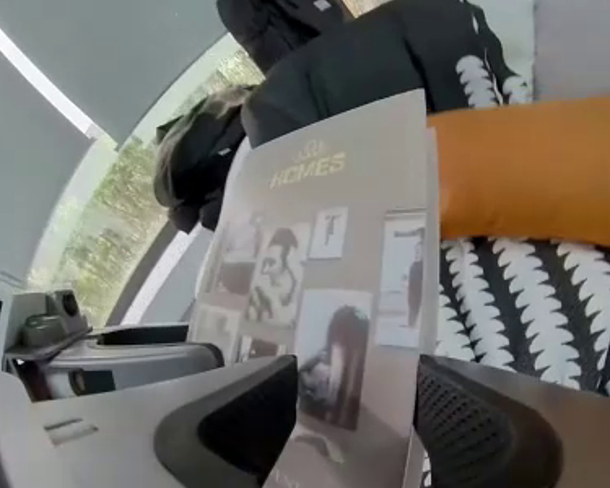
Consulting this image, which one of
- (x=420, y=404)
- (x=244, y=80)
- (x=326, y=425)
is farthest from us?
(x=244, y=80)

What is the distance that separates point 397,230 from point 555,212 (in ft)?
0.681

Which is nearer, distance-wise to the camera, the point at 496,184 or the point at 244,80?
the point at 496,184

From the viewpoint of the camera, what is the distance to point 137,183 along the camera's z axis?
0.789 meters

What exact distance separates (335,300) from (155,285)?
0.666m

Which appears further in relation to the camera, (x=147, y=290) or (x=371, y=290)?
(x=147, y=290)

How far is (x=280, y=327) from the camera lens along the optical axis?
0.398ft

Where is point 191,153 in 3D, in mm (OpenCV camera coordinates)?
(-268, -204, 544)

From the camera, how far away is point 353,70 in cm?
34.8

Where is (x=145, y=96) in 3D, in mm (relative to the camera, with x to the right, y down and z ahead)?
(-461, -398, 590)

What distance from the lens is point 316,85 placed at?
0.365m

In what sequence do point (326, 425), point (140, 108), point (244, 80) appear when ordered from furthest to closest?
point (244, 80), point (140, 108), point (326, 425)

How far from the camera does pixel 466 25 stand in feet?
0.788

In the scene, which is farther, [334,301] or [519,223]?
[519,223]

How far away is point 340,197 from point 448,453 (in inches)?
4.47

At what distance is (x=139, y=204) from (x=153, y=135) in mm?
247

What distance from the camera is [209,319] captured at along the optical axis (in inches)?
6.03

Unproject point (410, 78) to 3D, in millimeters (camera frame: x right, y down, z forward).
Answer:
(160, -267, 324)

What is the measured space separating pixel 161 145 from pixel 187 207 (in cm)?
22.2

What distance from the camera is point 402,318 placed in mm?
92

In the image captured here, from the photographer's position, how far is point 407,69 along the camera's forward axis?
0.323 metres

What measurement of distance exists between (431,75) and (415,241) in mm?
367

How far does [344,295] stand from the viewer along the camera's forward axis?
10.7cm
